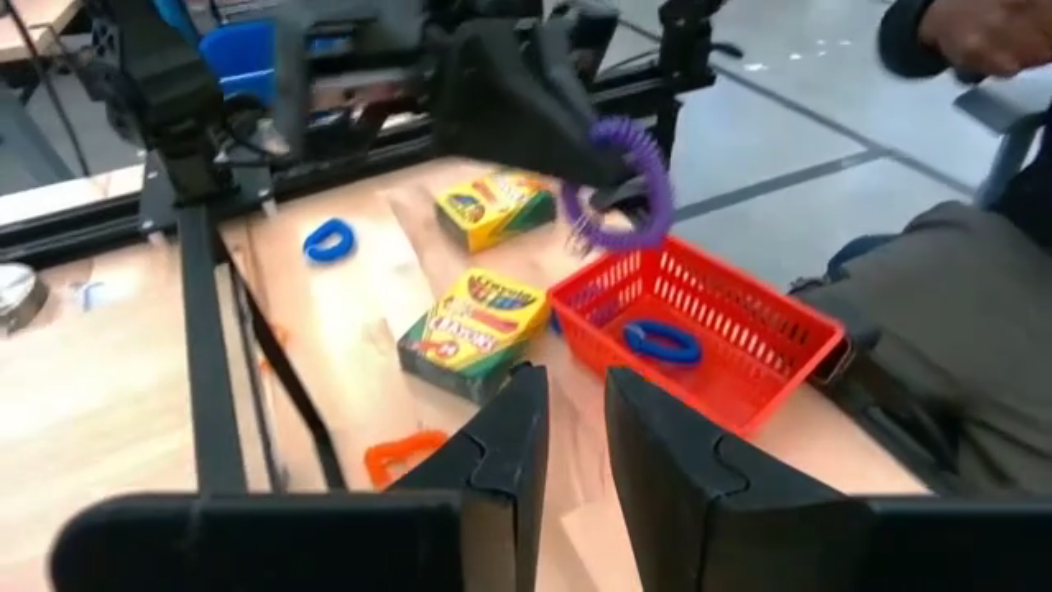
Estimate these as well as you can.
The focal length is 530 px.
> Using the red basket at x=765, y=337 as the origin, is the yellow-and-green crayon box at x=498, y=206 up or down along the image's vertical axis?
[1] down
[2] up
2
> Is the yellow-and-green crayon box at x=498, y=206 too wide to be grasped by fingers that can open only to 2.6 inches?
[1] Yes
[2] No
1
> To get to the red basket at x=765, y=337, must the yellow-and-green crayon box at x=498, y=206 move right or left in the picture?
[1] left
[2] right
2
